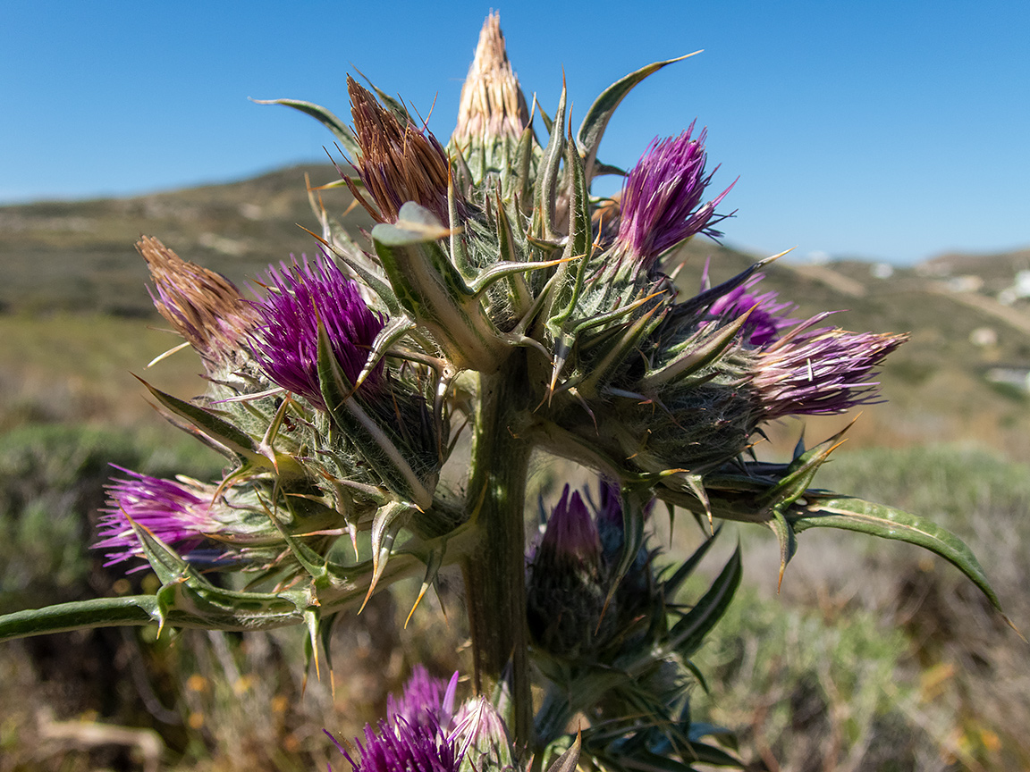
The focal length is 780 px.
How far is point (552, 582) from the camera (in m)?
0.143
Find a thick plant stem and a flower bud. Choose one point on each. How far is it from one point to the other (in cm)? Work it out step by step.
Thick plant stem: at (501, 541), depth: about 12.4 cm
Flower bud: at (566, 582), depth: about 14.2 cm
Difference across the image: about 1.6 cm
Depth difference = 14.2 - 12.4 = 1.8 cm
Straight-line distance = sqrt(difference across the image^2 + depth difference^2) = sqrt(1.6^2 + 1.8^2) = 2.4 cm
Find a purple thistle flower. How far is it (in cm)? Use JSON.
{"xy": [820, 371], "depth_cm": 11.9}
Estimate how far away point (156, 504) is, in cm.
13.5
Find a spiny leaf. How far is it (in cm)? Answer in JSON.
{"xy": [896, 532], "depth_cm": 10.7}
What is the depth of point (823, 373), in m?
0.119
